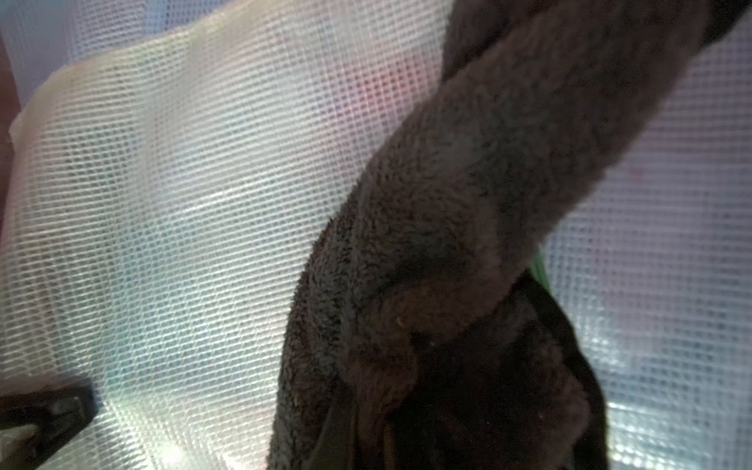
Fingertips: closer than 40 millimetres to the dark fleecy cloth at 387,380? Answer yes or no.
Yes

